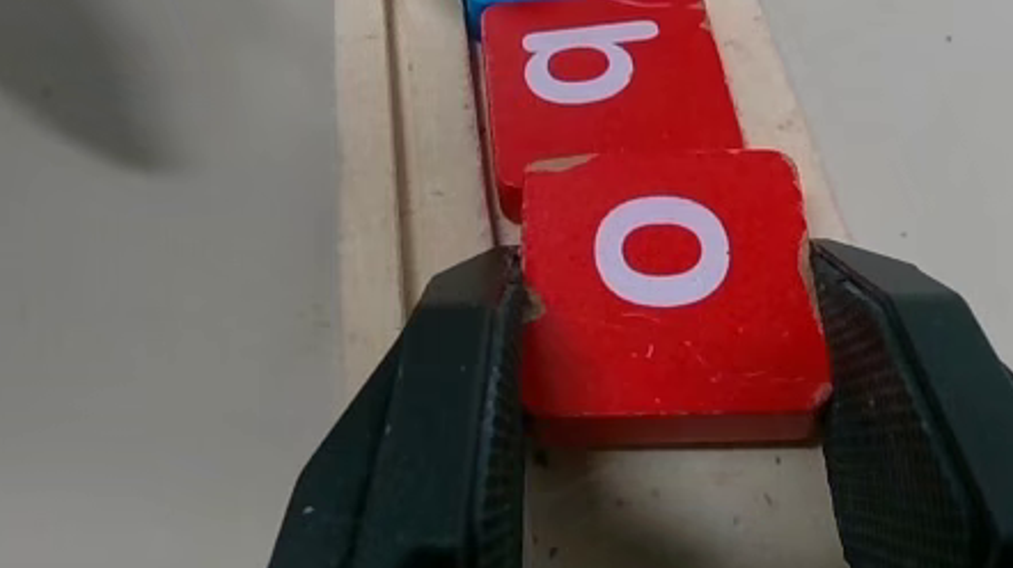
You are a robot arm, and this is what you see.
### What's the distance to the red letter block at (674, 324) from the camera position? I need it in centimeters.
8.8 centimeters.

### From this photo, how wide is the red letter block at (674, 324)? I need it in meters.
0.027 meters.

